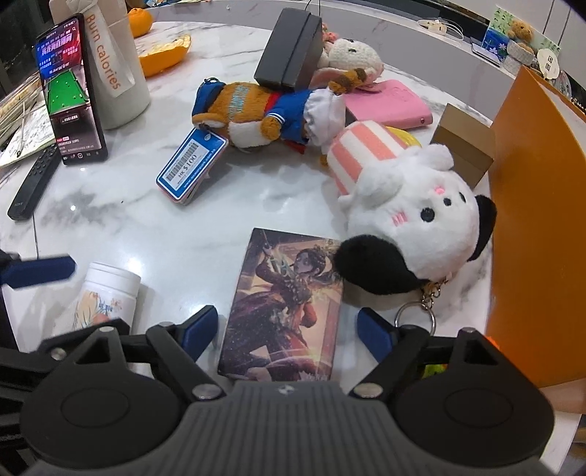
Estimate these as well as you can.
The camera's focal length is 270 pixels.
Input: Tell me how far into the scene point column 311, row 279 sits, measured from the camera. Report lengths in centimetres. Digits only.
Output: 12.8
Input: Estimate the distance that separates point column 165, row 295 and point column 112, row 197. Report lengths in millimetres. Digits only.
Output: 112
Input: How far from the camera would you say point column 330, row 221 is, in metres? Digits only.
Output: 0.186
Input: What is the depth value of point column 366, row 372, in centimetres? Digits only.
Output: 14.0
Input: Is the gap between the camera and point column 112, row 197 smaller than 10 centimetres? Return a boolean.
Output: false
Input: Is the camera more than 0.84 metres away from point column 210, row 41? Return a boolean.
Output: false
